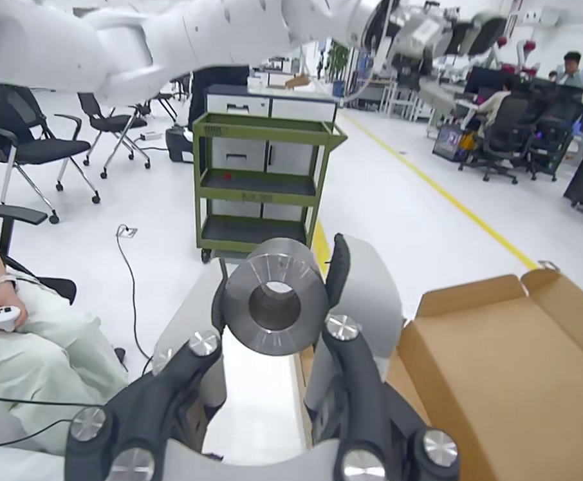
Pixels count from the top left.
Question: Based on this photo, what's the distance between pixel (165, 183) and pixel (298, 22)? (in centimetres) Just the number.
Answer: 258

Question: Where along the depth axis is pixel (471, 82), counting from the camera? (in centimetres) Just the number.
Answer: 397

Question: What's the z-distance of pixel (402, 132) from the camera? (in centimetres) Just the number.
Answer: 517

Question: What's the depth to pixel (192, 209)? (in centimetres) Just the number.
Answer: 235

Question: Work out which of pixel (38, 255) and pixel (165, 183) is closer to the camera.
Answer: pixel (38, 255)

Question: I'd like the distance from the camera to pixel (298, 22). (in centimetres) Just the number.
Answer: 42

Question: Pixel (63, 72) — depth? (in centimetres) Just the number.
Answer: 34

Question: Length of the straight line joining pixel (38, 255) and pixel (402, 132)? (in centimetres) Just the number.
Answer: 514

